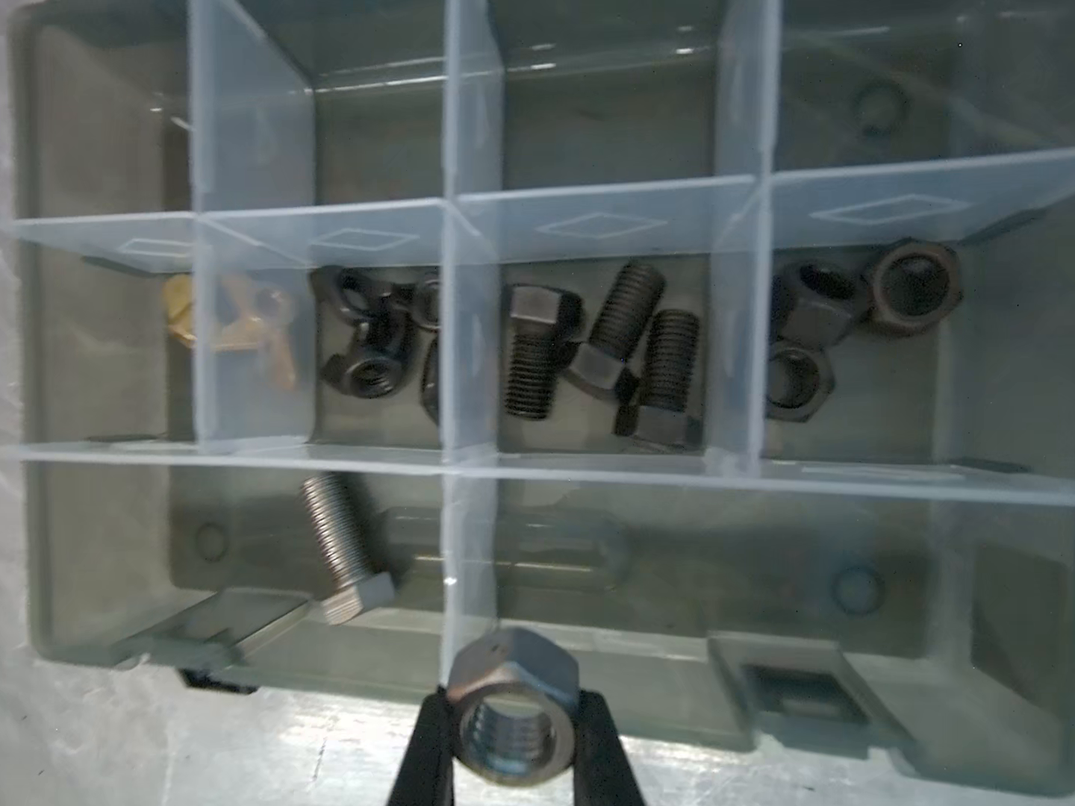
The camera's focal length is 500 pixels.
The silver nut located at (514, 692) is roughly 0.020 m across.
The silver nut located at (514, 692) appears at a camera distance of 0.081 m.
